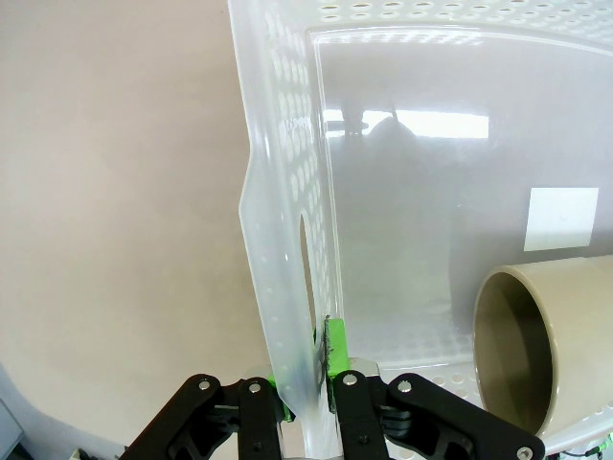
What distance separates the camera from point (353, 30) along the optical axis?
0.137 metres

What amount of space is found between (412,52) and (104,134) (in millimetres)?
164

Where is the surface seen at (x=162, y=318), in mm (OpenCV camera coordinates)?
(-94, 55, 210)

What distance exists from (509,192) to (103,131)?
0.716ft

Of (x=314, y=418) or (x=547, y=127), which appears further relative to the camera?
(x=547, y=127)

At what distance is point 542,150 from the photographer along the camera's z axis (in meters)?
0.142

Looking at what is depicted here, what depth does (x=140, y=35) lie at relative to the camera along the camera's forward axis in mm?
143

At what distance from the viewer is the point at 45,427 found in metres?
0.338

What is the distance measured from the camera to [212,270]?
0.190 m

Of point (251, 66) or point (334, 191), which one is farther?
point (334, 191)

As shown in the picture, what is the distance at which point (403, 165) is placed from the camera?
155mm

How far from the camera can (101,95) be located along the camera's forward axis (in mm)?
157

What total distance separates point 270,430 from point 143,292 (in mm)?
155

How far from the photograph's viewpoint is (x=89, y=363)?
24.5 cm

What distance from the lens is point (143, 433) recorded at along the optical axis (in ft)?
0.251

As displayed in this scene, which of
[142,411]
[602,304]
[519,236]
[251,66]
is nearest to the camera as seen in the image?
[251,66]

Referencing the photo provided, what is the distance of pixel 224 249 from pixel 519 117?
0.165 m

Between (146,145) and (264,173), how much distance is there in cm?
11.3

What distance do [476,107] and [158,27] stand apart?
158 mm

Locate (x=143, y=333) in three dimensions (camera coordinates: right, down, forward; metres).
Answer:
(-0.114, 0.069, 0.219)

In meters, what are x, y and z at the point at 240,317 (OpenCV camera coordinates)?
(-0.039, 0.049, 0.201)

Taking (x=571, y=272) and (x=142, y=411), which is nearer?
(x=571, y=272)

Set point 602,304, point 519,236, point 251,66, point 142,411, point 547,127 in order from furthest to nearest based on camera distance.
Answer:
point 142,411, point 519,236, point 547,127, point 602,304, point 251,66
